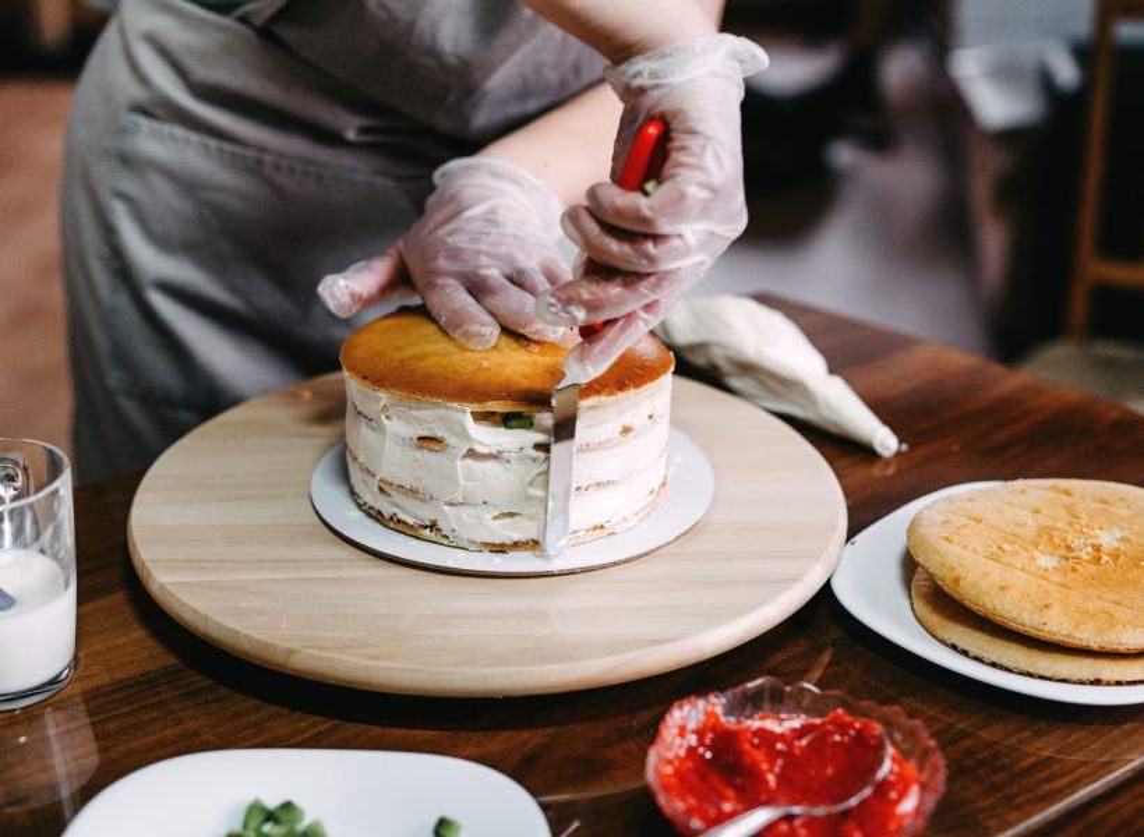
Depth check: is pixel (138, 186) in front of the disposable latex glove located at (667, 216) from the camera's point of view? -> Nope.
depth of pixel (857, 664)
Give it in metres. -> Its depth is about 0.966 m.
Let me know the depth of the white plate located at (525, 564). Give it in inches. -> Estimated at 39.4 in.
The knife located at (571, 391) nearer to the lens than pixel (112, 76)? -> Yep.
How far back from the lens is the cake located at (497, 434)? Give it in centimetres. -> 99.5 cm, roughly.
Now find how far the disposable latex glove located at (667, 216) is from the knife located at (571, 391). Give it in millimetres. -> Around 107 mm, point to point.
